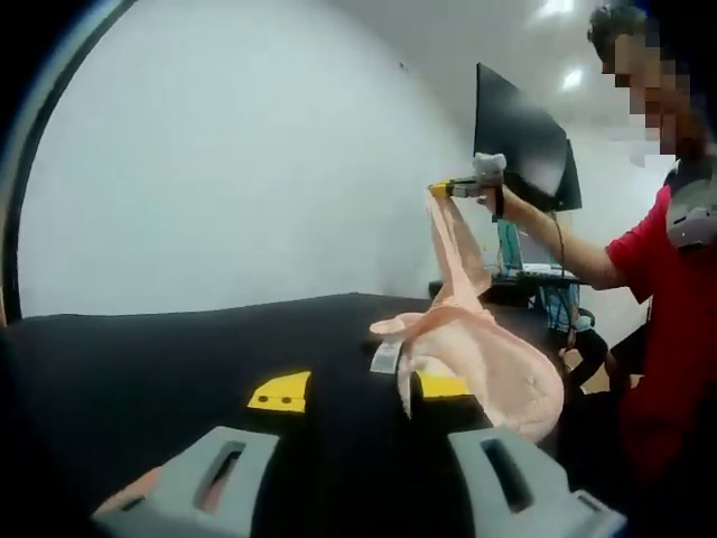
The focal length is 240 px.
farthest of the spot at [345, 167] and the table at [169, 348] = The spot at [345, 167].
range the table at [169, 348] to the spot at [308, 364] = 213 mm.
the spot at [491, 92] z-depth = 510 mm.
